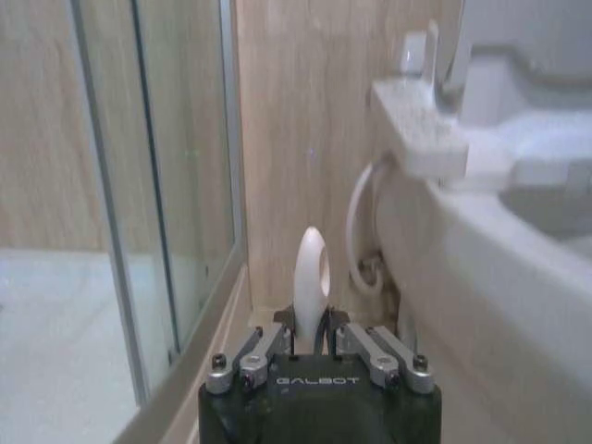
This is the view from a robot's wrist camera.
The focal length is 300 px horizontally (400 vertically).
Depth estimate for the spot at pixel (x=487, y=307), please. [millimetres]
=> That's 328 mm.
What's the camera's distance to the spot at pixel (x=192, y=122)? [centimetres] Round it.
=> 61 cm.
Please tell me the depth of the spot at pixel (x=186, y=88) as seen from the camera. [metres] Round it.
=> Estimated at 0.57 m.
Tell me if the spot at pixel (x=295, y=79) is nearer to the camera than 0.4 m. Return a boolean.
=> false
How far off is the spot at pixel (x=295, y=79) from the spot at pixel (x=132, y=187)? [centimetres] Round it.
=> Estimated: 43 cm.
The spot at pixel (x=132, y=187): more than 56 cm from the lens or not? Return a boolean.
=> false
